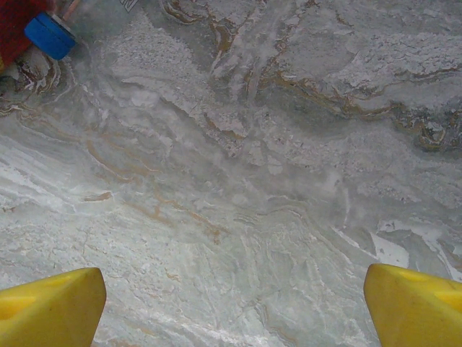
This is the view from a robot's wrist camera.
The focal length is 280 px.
The approach depth from the fingertips to the blue cap @ x=50, y=36 is about 171 mm.
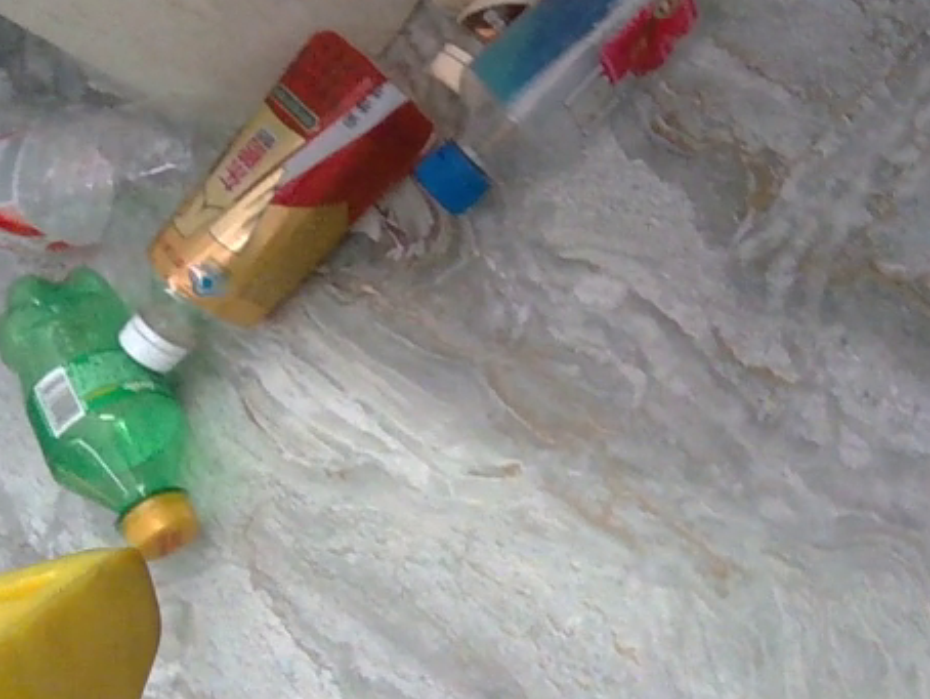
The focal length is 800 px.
The approach depth from the fingertips to the green bottle @ x=107, y=419 is about 233 mm.
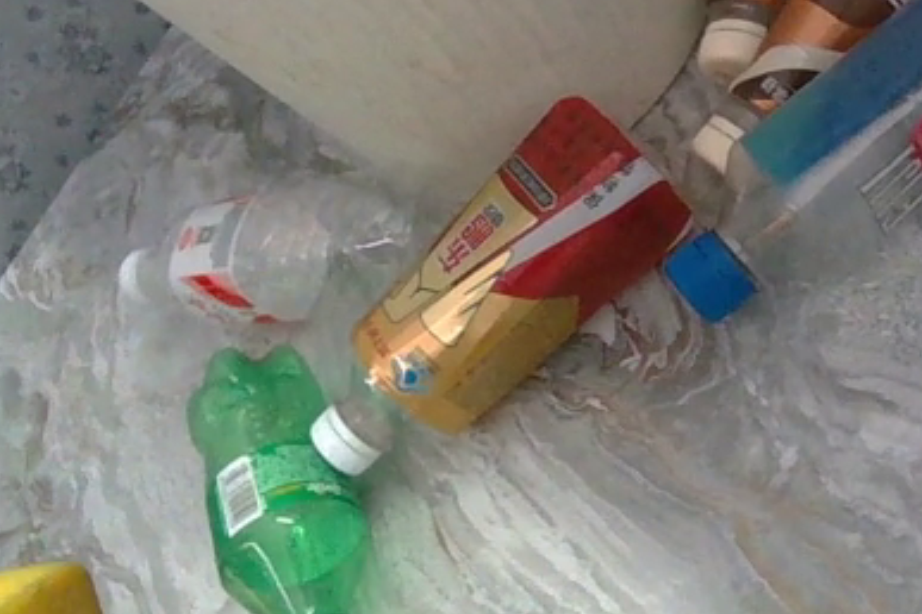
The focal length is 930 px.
The approach depth from the fingertips to the white cap @ x=334, y=441 is about 247 mm.
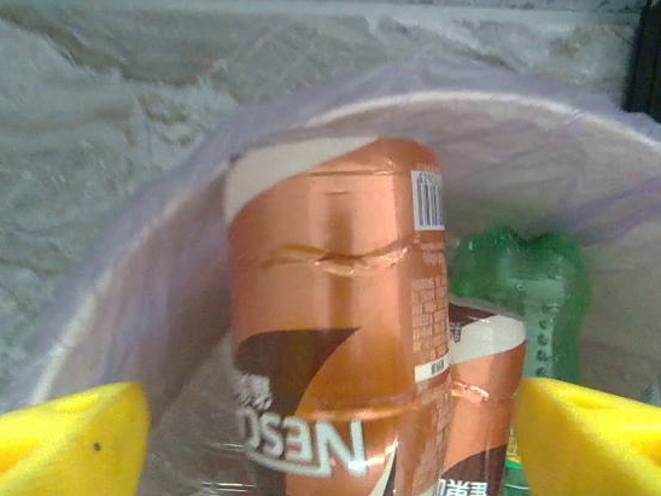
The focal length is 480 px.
The approach depth from the fingertips to the green bottle @ x=537, y=278 is about 104 mm.
